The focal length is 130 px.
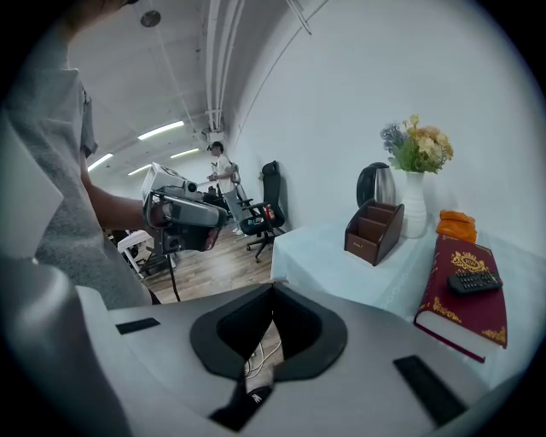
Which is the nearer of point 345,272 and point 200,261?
point 345,272

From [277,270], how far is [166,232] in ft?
1.35

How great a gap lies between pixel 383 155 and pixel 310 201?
75.2 centimetres

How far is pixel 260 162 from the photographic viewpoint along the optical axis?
201.8 cm

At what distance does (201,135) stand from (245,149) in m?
2.44

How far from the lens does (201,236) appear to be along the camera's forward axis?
201 mm

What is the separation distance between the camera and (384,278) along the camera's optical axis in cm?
21.9

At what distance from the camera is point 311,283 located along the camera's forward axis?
0.966 feet

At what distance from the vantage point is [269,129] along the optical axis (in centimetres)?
144.2

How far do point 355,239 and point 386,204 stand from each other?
15.4cm

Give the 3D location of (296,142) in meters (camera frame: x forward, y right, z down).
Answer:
(1.089, 0.208, -0.731)

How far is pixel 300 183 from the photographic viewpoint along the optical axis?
124.5 cm

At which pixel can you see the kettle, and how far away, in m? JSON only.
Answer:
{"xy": [375, 181], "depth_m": 0.426}

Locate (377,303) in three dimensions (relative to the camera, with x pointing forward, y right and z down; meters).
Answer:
(0.179, 0.193, 0.154)

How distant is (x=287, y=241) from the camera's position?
0.46 m

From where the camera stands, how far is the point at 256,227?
157.7 centimetres

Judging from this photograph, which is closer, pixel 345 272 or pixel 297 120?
pixel 345 272

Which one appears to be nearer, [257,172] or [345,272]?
[345,272]
